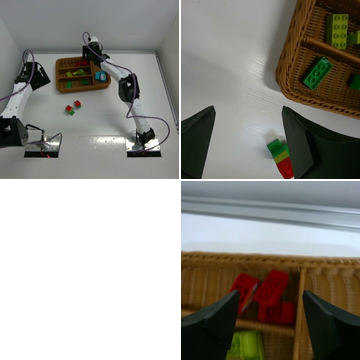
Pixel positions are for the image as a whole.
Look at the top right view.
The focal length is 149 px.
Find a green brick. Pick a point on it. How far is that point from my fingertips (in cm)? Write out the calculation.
Where the fingertips would meet: pixel (248, 109), depth ≈ 14.9 cm
Green brick: pixel (317, 73), depth ≈ 30.3 cm
Ahead = object depth - fingertip depth = 30.3 - 14.9 = 15.4 cm
Right of the fingertips ≈ 13.5 cm
Down from the fingertips ≈ -5.5 cm
Straight-line distance = √(ahead² + right² + down²) = √(15.4² + 13.5² + (-5.5)²) = 21.2 cm
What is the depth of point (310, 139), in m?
0.079
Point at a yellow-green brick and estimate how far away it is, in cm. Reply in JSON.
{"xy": [337, 30], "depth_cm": 27.9}
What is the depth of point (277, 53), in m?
0.297
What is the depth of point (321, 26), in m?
0.295
